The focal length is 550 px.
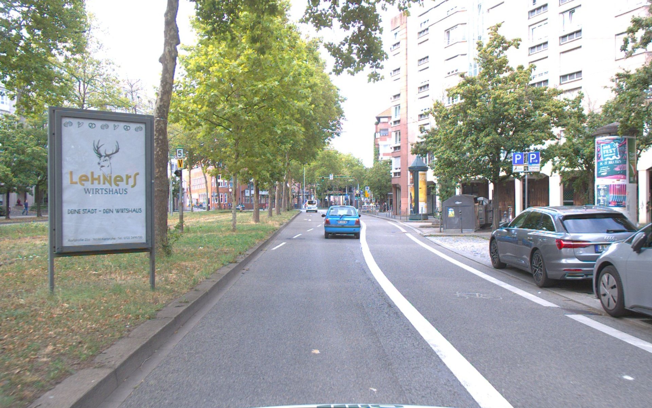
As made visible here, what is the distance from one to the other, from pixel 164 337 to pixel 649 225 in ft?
20.4

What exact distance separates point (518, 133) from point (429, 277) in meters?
15.6

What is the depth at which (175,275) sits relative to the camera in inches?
387

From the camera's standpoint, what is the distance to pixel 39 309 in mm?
6818

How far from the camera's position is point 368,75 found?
14.4 metres

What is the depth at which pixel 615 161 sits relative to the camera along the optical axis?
69.3 feet

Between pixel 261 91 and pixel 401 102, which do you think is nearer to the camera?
pixel 261 91

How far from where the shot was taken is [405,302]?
8564 mm

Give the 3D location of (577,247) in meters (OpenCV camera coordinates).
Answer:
(4.27, 0.77, 9.52)

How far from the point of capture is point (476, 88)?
25.2 meters

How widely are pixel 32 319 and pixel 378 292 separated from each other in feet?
17.4

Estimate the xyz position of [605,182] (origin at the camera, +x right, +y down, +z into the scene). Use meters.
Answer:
(10.71, -0.67, 21.37)

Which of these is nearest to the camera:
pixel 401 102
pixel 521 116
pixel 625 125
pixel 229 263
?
pixel 229 263

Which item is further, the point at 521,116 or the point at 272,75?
the point at 521,116

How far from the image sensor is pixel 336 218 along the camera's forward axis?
23.2 metres

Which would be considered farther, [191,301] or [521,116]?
[521,116]

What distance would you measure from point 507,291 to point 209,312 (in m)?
5.29

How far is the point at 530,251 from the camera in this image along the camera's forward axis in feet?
35.9

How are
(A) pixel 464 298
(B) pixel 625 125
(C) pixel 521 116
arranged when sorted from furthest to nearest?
(C) pixel 521 116 > (B) pixel 625 125 > (A) pixel 464 298

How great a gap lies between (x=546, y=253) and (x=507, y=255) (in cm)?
257

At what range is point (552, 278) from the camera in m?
10.00

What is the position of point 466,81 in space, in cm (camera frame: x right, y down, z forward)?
(636, -536, 2580)

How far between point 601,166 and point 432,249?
27.0 feet
